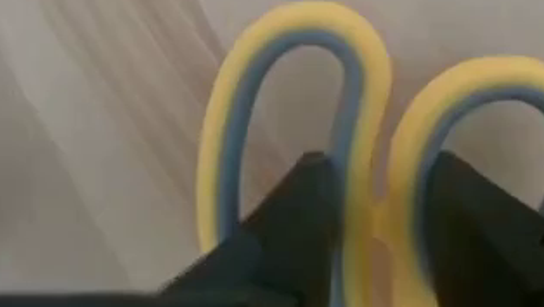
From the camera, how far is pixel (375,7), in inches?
4.9 inches
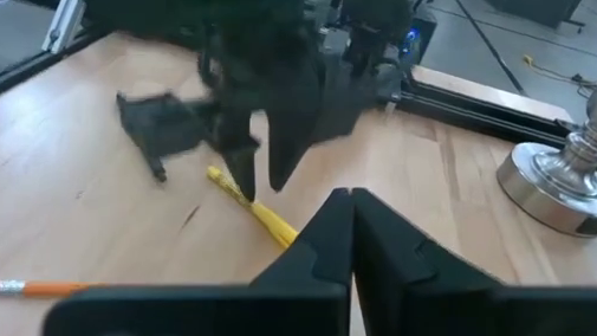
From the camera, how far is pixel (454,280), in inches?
2.4 inches
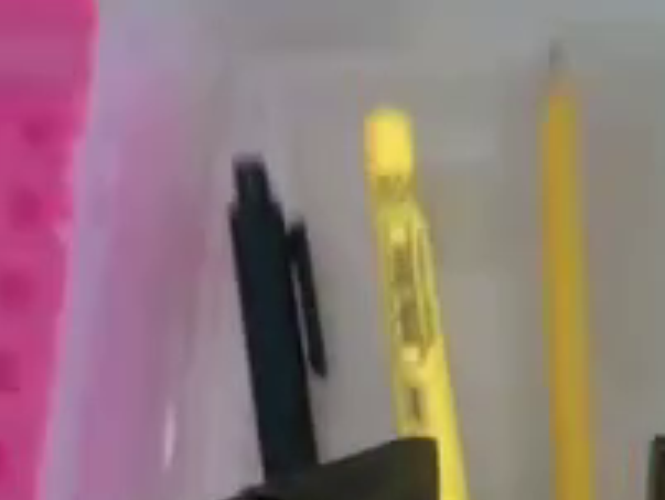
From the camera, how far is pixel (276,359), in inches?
7.6 inches
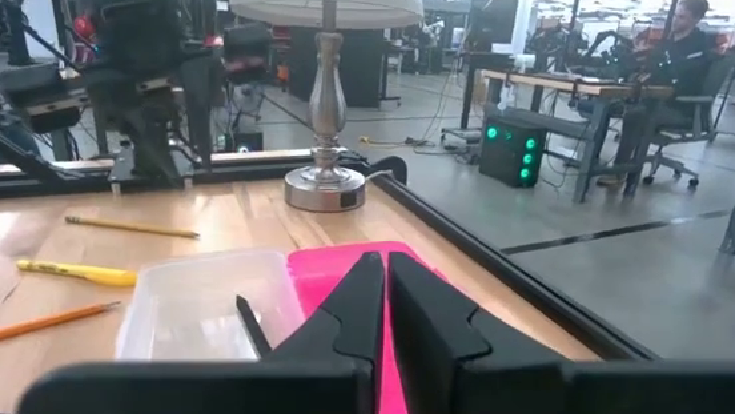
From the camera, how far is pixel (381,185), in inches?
29.2 inches
